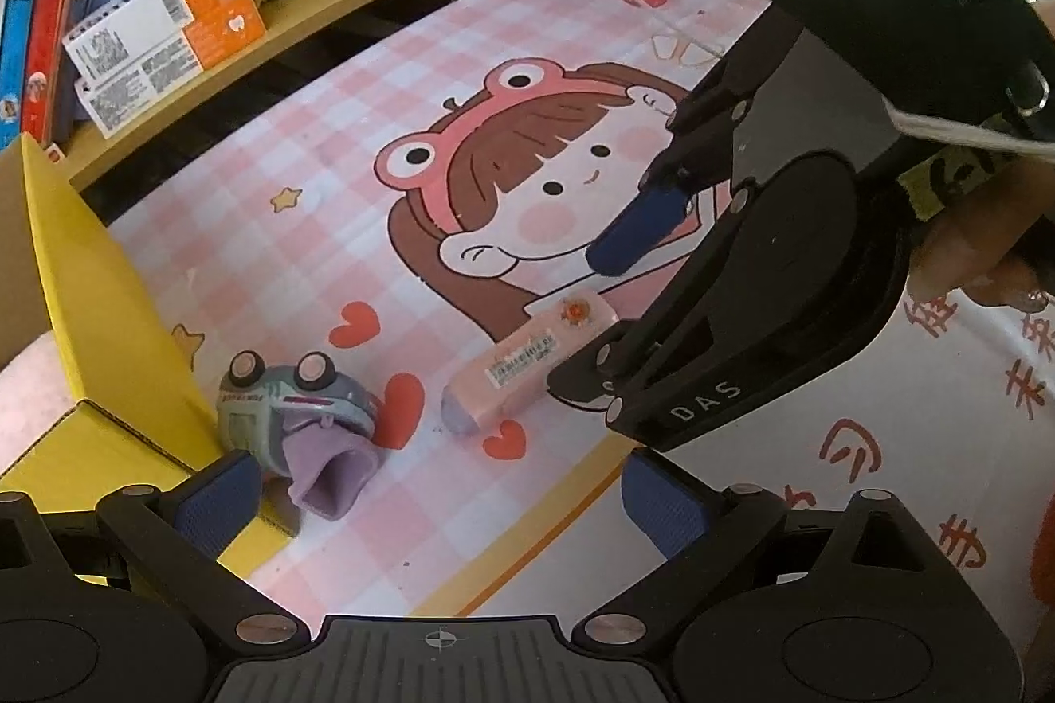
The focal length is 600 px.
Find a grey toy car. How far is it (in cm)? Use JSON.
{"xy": [289, 408], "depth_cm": 20.2}
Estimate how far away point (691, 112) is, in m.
0.18
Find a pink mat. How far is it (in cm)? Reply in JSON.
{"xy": [314, 121], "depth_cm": 37.5}
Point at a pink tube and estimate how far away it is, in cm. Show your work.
Position in the image: (531, 354)
Endpoints: (445, 422), (609, 304)
Size in pixels = sqrt((609 - 445)**2 + (422 - 304)**2) = 202 px
Actual size ~ 7.6 cm
Distance from the camera = focal length * actual size / size in pixels = 600 * 7.6 / 202 = 22.6 cm
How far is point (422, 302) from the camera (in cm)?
26.5
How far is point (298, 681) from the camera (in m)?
0.05
